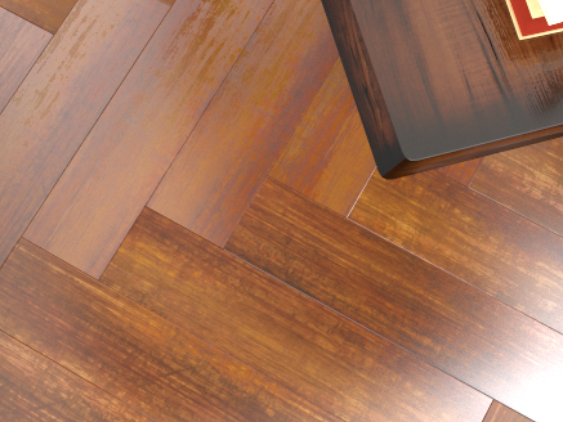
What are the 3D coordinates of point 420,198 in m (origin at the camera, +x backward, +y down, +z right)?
(-1.73, -0.02, 0.21)

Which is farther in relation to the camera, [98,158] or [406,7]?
[98,158]

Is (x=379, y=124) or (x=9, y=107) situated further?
(x=9, y=107)

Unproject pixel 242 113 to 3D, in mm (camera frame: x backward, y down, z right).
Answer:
(-1757, -149, -60)

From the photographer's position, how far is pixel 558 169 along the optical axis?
69.5 inches

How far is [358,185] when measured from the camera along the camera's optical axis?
1733mm

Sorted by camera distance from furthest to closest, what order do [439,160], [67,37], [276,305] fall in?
[67,37], [276,305], [439,160]

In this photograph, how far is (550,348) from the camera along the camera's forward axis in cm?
168

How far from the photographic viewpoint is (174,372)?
1.62m

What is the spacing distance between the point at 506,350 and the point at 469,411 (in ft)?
0.35

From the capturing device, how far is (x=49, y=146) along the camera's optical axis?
5.63 feet

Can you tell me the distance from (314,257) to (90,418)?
0.40m

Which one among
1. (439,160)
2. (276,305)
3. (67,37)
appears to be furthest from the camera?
(67,37)

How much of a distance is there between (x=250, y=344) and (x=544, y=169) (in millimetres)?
520

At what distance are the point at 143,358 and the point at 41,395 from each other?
6.1 inches

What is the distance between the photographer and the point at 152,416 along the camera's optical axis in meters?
1.60

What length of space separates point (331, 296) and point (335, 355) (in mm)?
88

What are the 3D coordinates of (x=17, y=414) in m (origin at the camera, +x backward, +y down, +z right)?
(-1.58, 0.29, -0.37)

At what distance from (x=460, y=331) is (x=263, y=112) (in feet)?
1.45

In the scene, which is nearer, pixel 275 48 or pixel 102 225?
pixel 102 225

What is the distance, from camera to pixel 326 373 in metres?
1.64

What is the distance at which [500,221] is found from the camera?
5.68ft

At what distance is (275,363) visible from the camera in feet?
5.37
